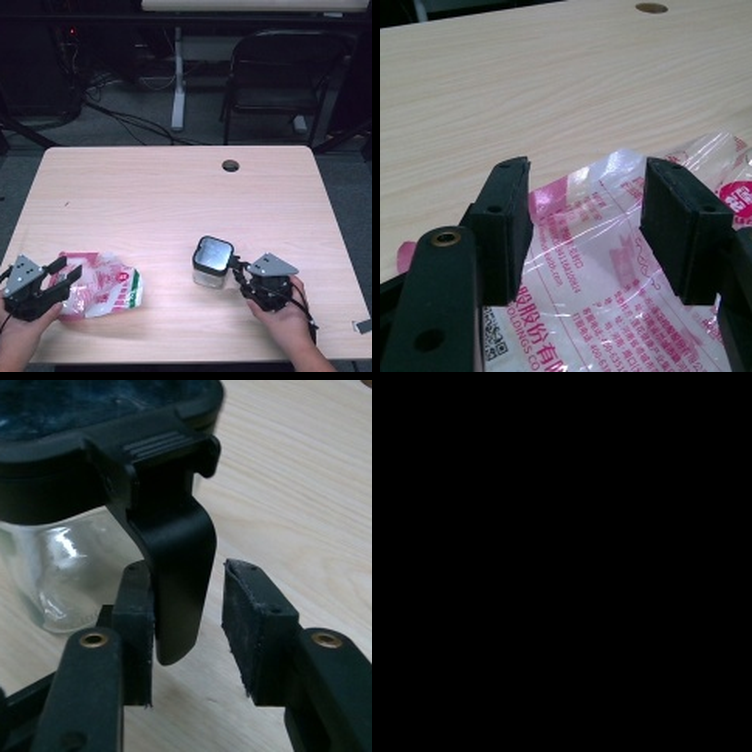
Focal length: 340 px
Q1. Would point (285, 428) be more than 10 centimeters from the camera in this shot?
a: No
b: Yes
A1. b: Yes

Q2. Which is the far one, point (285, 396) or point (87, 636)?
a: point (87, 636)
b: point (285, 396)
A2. b: point (285, 396)

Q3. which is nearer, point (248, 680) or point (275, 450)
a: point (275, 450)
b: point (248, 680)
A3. b: point (248, 680)

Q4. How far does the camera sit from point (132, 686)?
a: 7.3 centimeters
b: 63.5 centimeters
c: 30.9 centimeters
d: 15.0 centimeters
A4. a: 7.3 centimeters

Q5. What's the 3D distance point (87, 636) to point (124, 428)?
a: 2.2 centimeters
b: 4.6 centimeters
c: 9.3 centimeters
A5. b: 4.6 centimeters

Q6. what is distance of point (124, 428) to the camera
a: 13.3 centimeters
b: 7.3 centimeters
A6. b: 7.3 centimeters

